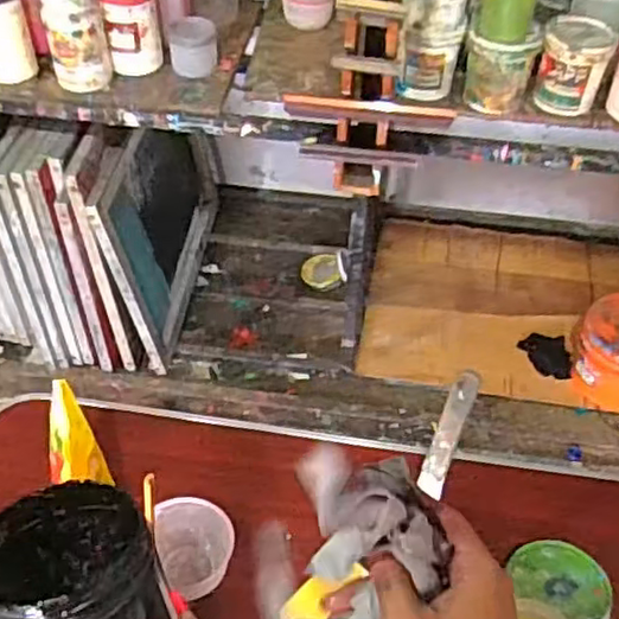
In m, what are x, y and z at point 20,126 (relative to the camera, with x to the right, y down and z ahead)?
(-0.551, -0.337, 1.553)

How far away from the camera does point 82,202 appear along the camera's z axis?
1535 millimetres

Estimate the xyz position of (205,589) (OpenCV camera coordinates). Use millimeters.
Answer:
(-116, 314, 823)

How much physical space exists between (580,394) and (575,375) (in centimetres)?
4.6

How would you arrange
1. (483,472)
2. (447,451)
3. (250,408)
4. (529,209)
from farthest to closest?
(529,209) > (250,408) > (483,472) > (447,451)

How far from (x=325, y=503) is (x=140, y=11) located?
1244 millimetres

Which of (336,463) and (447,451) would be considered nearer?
(336,463)

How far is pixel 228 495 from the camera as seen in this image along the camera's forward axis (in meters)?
1.05

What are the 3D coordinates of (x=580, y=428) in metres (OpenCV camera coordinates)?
(0.627, 0.282, 1.747)

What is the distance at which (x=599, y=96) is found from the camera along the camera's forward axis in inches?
57.61

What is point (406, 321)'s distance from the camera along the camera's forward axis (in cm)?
195.1

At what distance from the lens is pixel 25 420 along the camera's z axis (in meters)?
1.03

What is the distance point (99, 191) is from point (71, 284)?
9.28 inches

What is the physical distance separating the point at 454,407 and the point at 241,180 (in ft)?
5.76

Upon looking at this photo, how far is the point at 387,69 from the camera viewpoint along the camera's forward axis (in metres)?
1.22

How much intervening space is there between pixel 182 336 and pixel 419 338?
23.39 inches

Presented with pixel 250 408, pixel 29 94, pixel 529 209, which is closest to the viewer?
pixel 29 94

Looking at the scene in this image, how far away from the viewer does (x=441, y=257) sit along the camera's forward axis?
2221 millimetres

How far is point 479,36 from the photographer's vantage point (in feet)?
4.54

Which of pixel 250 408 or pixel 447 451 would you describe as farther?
pixel 250 408

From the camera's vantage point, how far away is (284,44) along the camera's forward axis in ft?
5.28

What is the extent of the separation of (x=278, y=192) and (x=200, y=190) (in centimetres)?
26.0
